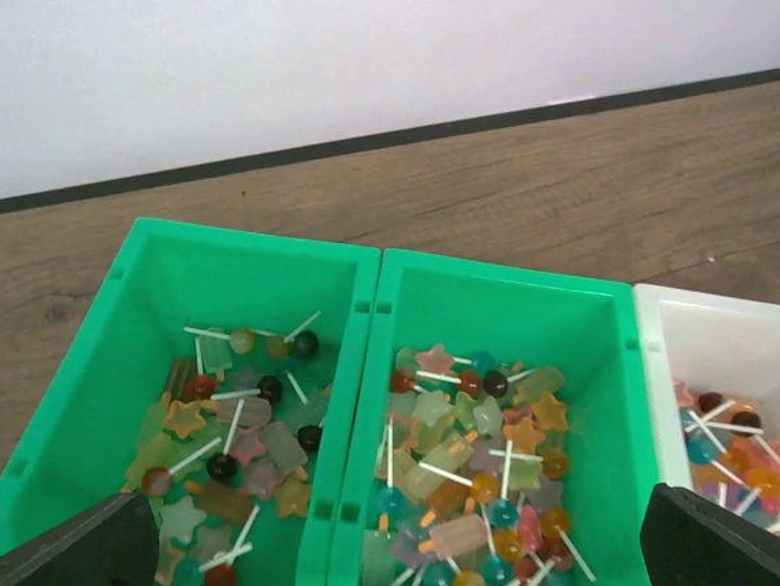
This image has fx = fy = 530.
Prompt: what's the side-to-side gap from the fingers to the green plastic tray at pixel (x=177, y=276)
Reply in plain English.
Response: 0.114 m left to line up with the green plastic tray at pixel (x=177, y=276).

Prompt: How far left or right should I steer the arm to line up with the white bin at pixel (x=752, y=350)? Tell me briefly.
Response: Should be 0.181 m right.

Prompt: What is the projected distance from the fingertips to the green plastic tray at pixel (x=177, y=276) along the approach direction? Tell me briefly.
Response: Roughly 0.186 m ahead of the tips.

